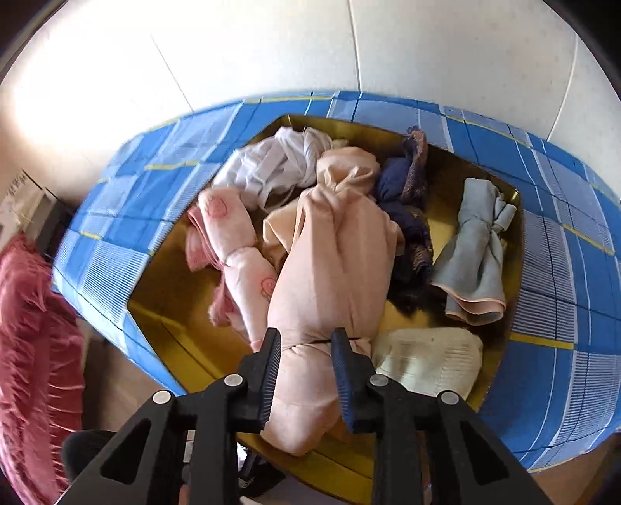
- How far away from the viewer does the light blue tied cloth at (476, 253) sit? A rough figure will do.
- The camera depth at the light blue tied cloth at (476, 253) is 6 in.
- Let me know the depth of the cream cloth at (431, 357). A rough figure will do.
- Along the camera's viewing axis, the cream cloth at (431, 357) is 5 in out.
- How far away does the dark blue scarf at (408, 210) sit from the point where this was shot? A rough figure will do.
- The dark blue scarf at (408, 210) sits 7 in from the camera.
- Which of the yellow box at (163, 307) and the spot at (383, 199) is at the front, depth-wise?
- Between the spot at (383, 199) and the yellow box at (163, 307), the nearer to the camera turns out to be the spot at (383, 199).
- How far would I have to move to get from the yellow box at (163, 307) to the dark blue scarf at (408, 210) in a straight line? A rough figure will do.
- The actual distance between the yellow box at (163, 307) and the dark blue scarf at (408, 210) is close to 10 in.
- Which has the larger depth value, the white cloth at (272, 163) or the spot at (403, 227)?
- Between the white cloth at (272, 163) and the spot at (403, 227), the more distant from the lens is the white cloth at (272, 163).
